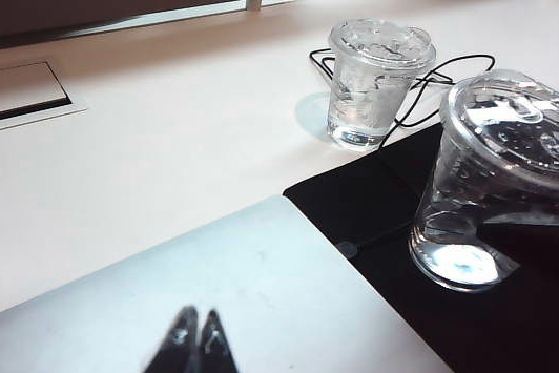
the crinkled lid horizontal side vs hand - Right
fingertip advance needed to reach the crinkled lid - 358 mm
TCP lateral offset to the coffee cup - Right: 137 mm
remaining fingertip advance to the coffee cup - 146 mm
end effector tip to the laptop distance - 225 mm
